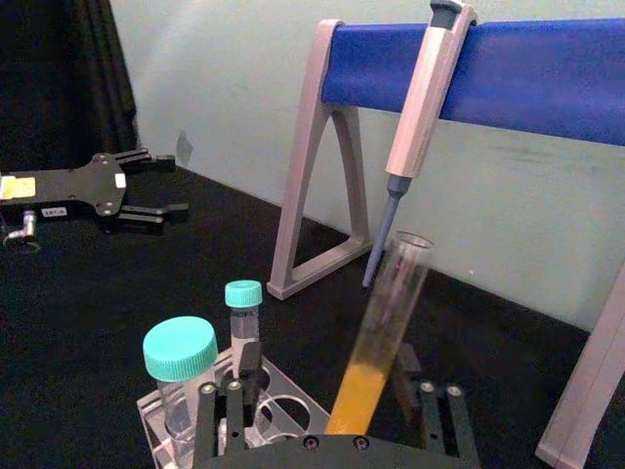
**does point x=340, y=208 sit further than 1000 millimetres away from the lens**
no

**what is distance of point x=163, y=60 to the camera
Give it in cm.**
74.9 centimetres

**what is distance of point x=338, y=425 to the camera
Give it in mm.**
180 millimetres

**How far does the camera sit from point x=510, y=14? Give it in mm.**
339 millimetres

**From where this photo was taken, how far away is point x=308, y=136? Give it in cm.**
36.6 centimetres

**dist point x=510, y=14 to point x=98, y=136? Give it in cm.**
86.6 centimetres

